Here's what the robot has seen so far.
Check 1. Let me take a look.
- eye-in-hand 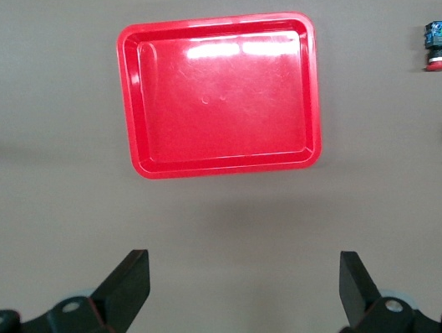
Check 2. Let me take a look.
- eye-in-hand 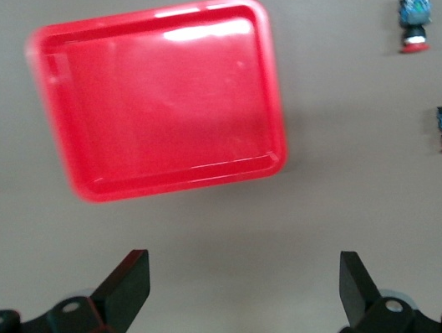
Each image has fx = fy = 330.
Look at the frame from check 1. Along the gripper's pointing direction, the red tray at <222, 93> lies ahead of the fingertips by 16.6 in.
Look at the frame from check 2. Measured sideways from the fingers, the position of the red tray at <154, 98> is 6.3 in to the left.
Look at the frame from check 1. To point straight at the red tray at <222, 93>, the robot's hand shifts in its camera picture up.
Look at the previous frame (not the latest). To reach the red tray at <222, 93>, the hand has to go left.
